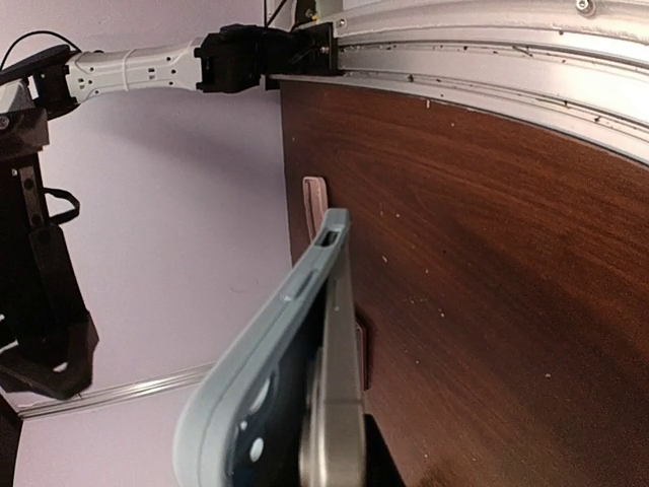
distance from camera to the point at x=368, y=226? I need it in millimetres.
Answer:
406 mm.
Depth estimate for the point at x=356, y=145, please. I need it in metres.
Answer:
0.382 m.
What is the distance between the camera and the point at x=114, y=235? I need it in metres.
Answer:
0.627 m.
